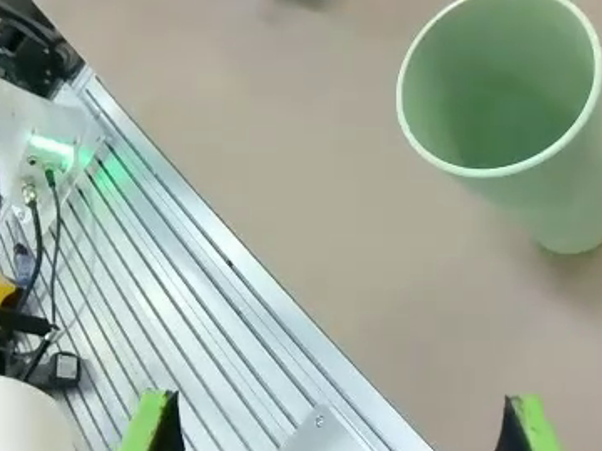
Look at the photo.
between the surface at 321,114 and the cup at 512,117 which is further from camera The surface at 321,114
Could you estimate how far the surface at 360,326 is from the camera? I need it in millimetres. About 413 millimetres
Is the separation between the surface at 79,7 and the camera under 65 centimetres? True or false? False
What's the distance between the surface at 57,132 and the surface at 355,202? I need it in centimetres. About 65.2 centimetres
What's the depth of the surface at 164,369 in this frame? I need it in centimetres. About 70.8 centimetres
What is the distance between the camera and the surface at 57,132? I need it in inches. About 36.1 inches
